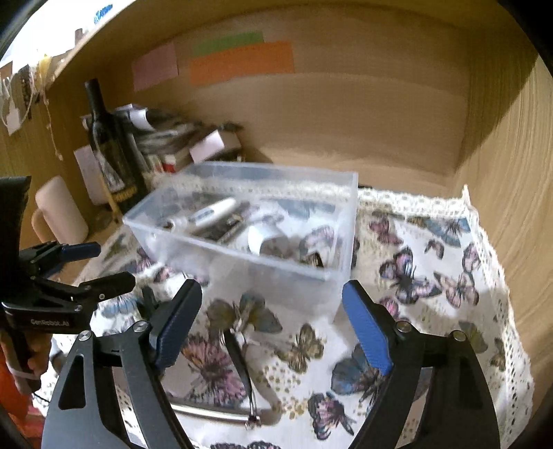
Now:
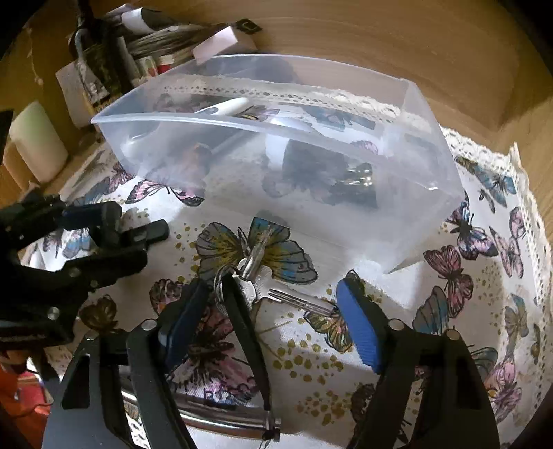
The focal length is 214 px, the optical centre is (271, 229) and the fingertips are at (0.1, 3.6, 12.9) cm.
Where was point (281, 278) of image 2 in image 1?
[260, 330]
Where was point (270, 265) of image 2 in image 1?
[252, 323]
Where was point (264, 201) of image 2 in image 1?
[249, 283]
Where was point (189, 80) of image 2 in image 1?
[190, 179]
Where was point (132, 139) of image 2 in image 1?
[154, 236]
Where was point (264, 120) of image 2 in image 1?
[249, 218]
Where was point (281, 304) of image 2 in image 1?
[260, 346]
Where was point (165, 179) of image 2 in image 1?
[181, 266]
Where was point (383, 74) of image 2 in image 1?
[334, 171]
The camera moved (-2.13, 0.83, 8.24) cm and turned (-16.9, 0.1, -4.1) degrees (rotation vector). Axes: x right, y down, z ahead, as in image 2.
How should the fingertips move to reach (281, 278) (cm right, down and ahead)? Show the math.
Match in image 1: (260, 330)
Lens distortion: too large to triangulate
Depth by eye ≈ 12.1 cm
Right of the camera = (x - centre x) · depth / focal length = (281 - 271) · 12.1 / 214 = 0.6 cm
Down from the camera = (y - centre y) · depth / focal length = (278 - 229) · 12.1 / 214 = 2.8 cm
Offset = (right, down, depth) - fingertips = (0.6, 2.8, 12.1) - (0.1, 3.6, 12.9) = (0.5, -0.8, -0.8) cm
If I closed now, would that point be between the fingertips? maybe
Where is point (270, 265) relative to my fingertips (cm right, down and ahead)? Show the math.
Match in image 1: (252, 323)
Lens distortion: too large to triangulate
Depth by eye ≈ 12.5 cm
Right of the camera = (x - centre x) · depth / focal length = (270 - 271) · 12.5 / 214 = -0.1 cm
Down from the camera = (y - centre y) · depth / focal length = (265 - 229) · 12.5 / 214 = 2.1 cm
Offset = (right, down, depth) - fingertips = (-0.1, 2.1, 12.5) - (0.1, 3.6, 12.9) = (-0.2, -1.5, -0.4) cm
If I closed now, would that point be between the fingertips? maybe
